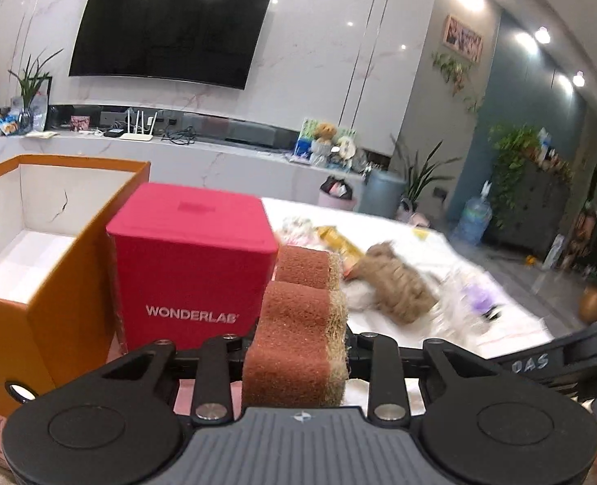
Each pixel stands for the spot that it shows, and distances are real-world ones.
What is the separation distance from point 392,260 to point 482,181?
8.612 ft

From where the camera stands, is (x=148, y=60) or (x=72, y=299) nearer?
(x=72, y=299)

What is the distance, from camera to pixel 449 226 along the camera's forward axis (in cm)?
252.1

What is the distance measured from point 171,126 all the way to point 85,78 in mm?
723

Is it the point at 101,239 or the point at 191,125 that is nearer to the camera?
the point at 101,239

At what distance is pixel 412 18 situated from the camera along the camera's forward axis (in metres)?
1.658

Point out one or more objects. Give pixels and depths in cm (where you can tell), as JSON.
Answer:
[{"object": "red cube box", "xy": [189, 259], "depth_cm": 18.8}, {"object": "bear-shaped scouring sponge", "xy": [300, 337]}, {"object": "open orange cardboard box", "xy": [61, 263], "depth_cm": 12.1}]

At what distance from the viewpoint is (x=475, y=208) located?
2.297 m

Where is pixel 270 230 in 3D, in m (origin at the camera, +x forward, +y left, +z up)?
(0.234, 0.022, 0.009)

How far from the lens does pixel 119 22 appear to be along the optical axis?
1.211 m

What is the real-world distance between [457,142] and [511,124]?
752mm

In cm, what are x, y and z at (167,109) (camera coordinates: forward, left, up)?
(164.3, 80.9, 82.7)

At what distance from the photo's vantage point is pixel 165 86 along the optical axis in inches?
61.73

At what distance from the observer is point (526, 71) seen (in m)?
1.984

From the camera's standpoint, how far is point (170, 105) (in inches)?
64.43

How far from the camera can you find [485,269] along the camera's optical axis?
1888mm

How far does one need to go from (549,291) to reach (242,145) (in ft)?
8.673

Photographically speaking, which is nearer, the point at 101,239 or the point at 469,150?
the point at 101,239
